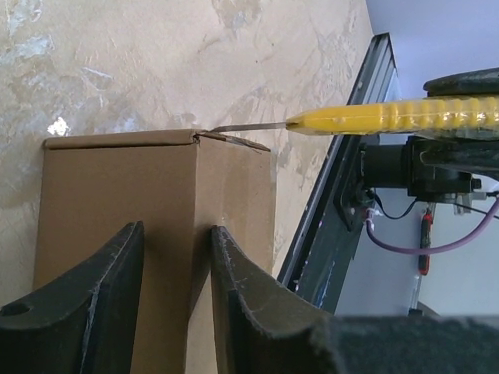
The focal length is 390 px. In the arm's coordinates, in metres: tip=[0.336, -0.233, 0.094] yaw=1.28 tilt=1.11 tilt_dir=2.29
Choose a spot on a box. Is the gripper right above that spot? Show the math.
Box: at (186, 181)
Going straight down, the gripper lands at: (174, 231)
Error right in the image ≈ -0.001 m
Error up in the image ≈ 0.018 m
Image right, in the arm's axes = (cos(yaw), sin(yaw)) = (cos(1.28), sin(1.28)) = (0.287, 0.958)
Image up, in the arm's axes = (-sin(yaw), cos(yaw)) = (-0.958, 0.287)
Move = error right × image right + error up × image up = -0.001 × (0.287, 0.958) + 0.018 × (-0.958, 0.287) = (-0.018, 0.004) m
Goal = tip + move = (0.336, -0.233) + (-0.018, 0.004) = (0.318, -0.229) m
Length of the move = √((-0.018)² + 0.004²) = 0.018 m
Lined up (within 0.02 m)? 0.018 < 0.02, so yes
